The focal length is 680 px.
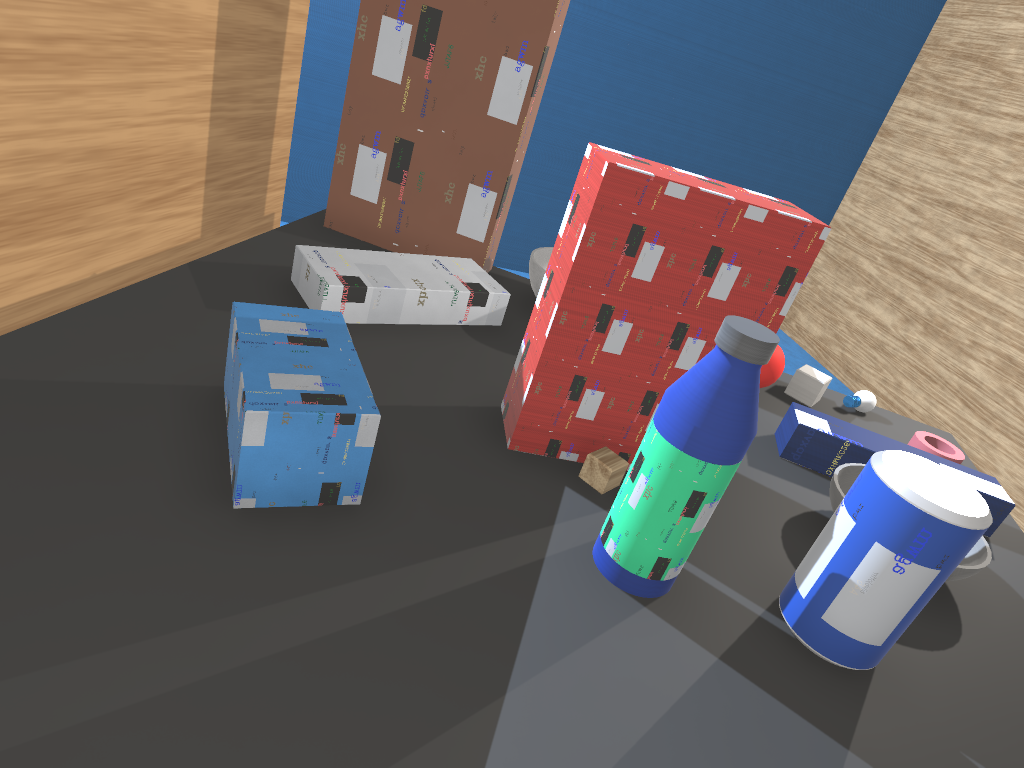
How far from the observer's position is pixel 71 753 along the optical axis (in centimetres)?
25.2

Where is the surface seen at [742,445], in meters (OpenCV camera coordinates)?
(0.123, 0.033, 0.365)

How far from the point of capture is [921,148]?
11.502ft

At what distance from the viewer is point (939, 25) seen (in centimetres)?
351.2

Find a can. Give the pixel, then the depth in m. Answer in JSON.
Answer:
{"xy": [882, 558], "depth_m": 0.374}

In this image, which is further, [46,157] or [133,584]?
[46,157]

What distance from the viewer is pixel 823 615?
402 millimetres

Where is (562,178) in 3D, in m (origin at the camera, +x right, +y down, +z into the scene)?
(0.265, -1.080, 3.587)

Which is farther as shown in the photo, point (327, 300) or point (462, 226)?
point (462, 226)

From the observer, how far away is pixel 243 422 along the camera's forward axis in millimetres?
354

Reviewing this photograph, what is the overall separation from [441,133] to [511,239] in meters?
3.027

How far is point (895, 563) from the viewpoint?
0.371 m

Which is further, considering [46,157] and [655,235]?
[46,157]

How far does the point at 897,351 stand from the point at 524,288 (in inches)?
129.09

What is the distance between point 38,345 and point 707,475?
435 millimetres

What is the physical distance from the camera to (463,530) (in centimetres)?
41.8

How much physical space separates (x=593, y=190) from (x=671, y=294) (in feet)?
0.289

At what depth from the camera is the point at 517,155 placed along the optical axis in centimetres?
73.3
